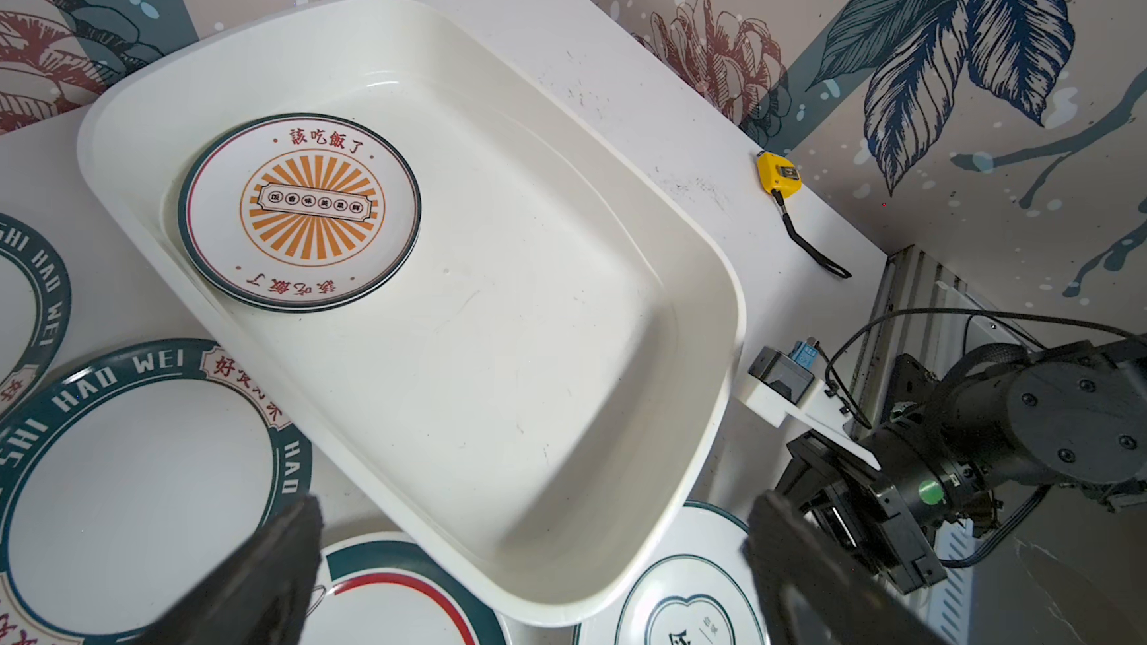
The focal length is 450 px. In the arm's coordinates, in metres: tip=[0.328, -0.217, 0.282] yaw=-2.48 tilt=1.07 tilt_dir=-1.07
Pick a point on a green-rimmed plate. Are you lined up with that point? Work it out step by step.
Green-rimmed plate: at (134, 471)
Going straight down, the gripper lands at: (439, 546)
Gap right in the picture ≈ -0.186 m
Gap up in the picture ≈ 0.038 m
Picture right, in the arm's axes = (cos(yaw), sin(yaw)) = (cos(-2.48), sin(-2.48)) = (-0.789, -0.614)
Picture up, in the arm's axes = (-sin(yaw), cos(yaw)) = (0.614, -0.789)
Move = gap right × picture right + gap up × picture up = -0.186 × (-0.789, -0.614) + 0.038 × (0.614, -0.789) = (0.170, 0.084) m
Target = tip + move = (0.328, -0.217) + (0.170, 0.084) = (0.498, -0.133) m
Distance to move = √(0.170² + 0.084²) = 0.190 m
Lined up (within 0.02 m)? 0.190 ≥ 0.02, so no
